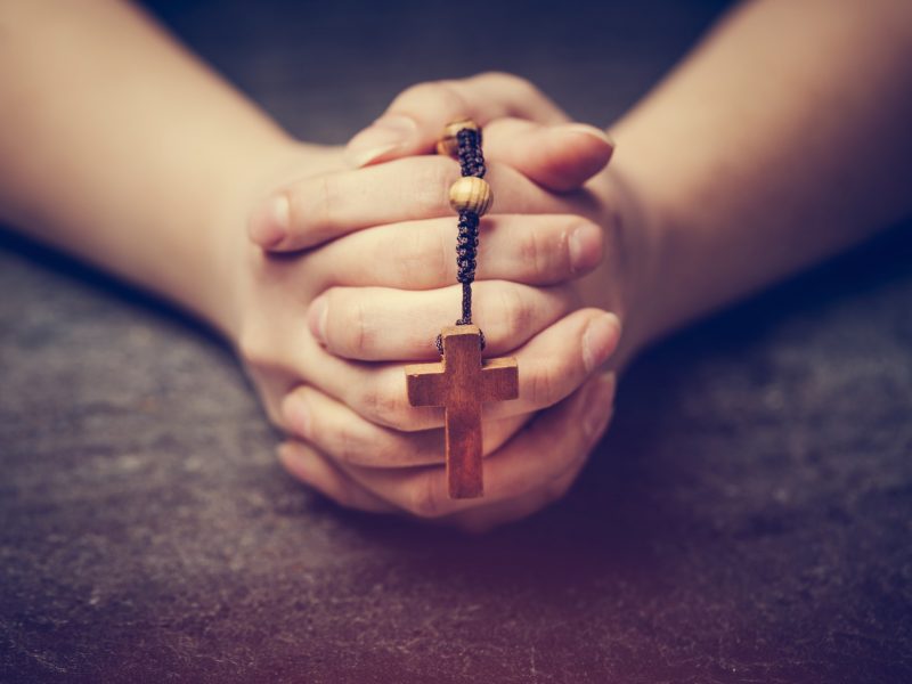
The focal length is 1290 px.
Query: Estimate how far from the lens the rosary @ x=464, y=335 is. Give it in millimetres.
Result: 304 millimetres
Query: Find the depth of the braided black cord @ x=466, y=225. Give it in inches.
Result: 12.3 inches
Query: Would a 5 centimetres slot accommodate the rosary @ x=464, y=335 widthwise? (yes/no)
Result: yes
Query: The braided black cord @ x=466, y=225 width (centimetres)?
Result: 0.4 centimetres
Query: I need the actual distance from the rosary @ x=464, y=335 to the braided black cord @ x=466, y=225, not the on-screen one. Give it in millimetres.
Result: 28 millimetres
